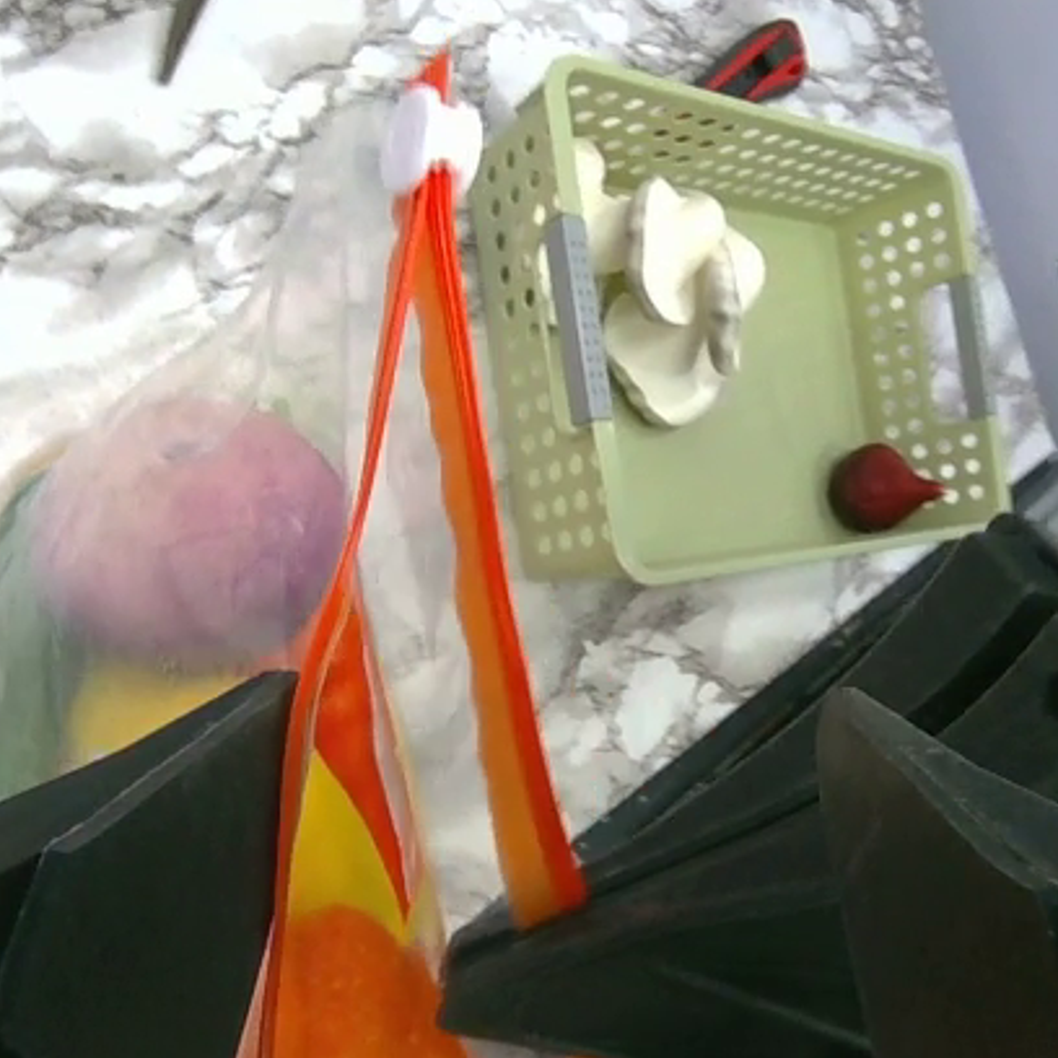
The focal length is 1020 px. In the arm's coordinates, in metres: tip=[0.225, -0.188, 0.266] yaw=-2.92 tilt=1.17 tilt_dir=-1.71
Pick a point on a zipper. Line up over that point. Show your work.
Zipper: at (501, 678)
Spot straight below the gripper: (481, 717)
Gap right in the image: about 0.003 m
Gap up in the image: about 0.006 m
Image right, in the arm's axes = (cos(yaw), sin(yaw)) = (cos(-2.92), sin(-2.92)) = (-0.976, -0.220)
Image up, in the arm's axes = (-sin(yaw), cos(yaw)) = (0.220, -0.976)
Move = gap right * image right + gap up * image up = 0.003 * (-0.976, -0.220) + 0.006 * (0.220, -0.976) = (-0.002, -0.007) m
New position = tip + move = (0.225, -0.188) + (-0.002, -0.007) = (0.223, -0.195) m
Length of the move = sqrt((-0.002)^2 + (-0.007)^2) = 0.007 m
Lined up to begin with (within 0.02 m)? 0.007 < 0.02, so yes
